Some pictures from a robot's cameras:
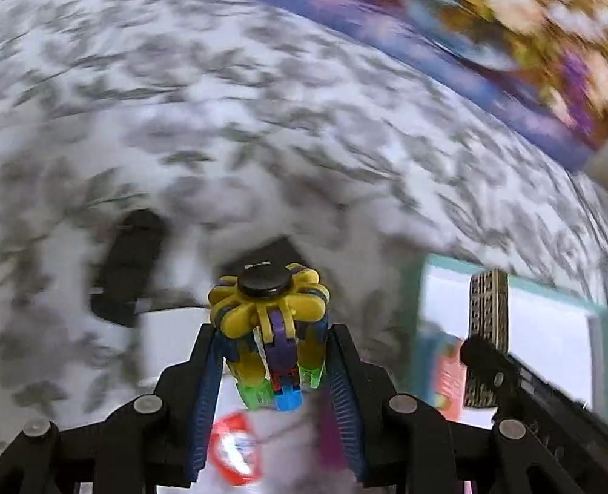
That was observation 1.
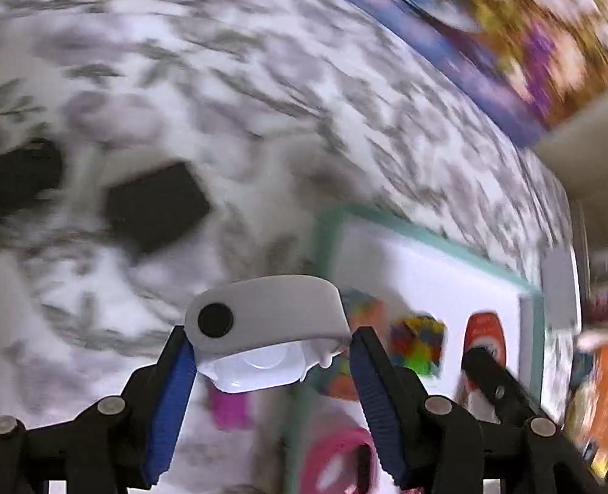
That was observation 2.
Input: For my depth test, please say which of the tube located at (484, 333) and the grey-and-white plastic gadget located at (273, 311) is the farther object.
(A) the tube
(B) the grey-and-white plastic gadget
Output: A
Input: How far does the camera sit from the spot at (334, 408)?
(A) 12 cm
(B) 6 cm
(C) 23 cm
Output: C
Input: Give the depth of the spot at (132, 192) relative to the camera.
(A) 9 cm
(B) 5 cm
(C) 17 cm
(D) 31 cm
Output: C
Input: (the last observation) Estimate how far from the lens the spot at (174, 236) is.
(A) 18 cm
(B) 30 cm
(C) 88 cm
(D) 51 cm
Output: A
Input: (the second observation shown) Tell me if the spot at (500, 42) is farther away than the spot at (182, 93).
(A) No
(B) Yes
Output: B
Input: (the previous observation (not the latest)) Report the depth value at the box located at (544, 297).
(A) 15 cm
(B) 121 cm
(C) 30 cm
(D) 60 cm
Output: C
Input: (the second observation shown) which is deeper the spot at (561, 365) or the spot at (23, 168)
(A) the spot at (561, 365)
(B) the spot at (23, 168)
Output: A
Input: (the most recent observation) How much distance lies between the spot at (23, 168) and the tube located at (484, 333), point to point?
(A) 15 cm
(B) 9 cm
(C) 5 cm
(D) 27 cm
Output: D
